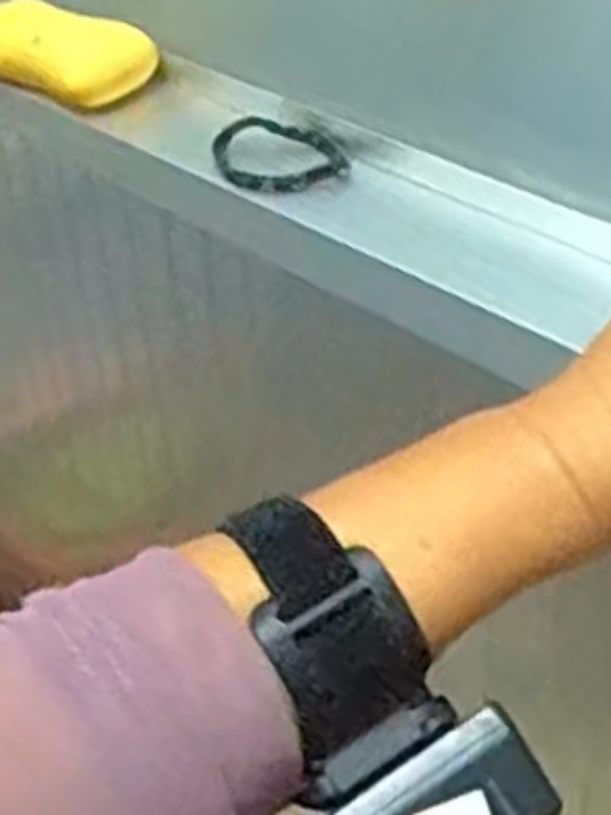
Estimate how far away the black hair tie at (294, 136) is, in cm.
49.1
